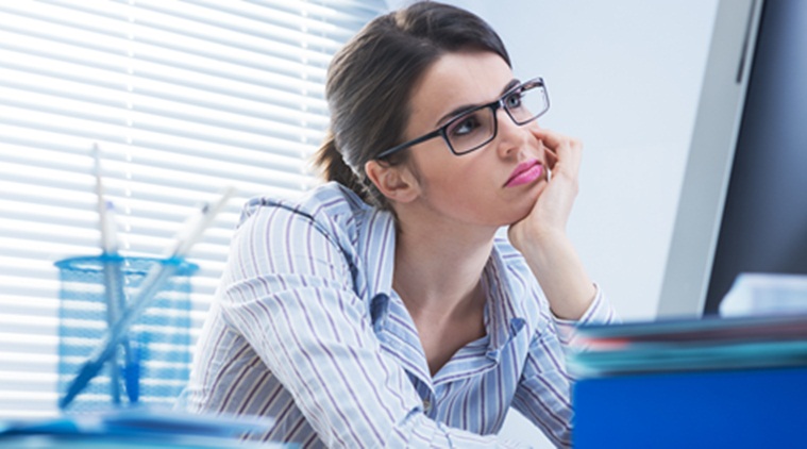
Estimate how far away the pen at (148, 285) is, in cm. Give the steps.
Edges: (233, 187), (61, 408)
Real span across the view ≈ 20.9 cm
Span in pixels = √((233 - 61)² + (408 - 187)²) = 280 px
Focal length ≈ 1750 px
Depth = focal length × real span / span in pixels = 1750 × 20.9 / 280 = 130.6 cm
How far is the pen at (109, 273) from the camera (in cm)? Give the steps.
Edges: (99, 147), (117, 405)
Real span across the view ≈ 19.6 cm
Span in pixels = √((117 - 99)² + (405 - 147)²) = 259 px
Depth = focal length × real span / span in pixels = 1750 × 19.6 / 259 = 132.4 cm
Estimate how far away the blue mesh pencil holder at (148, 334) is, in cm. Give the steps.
Edges: (127, 256), (127, 404)
Real span across the view ≈ 11.5 cm
Span in pixels = 404 - 256 = 148 px
Depth = focal length × real span / span in pixels = 1750 × 11.5 / 148 = 136.0 cm
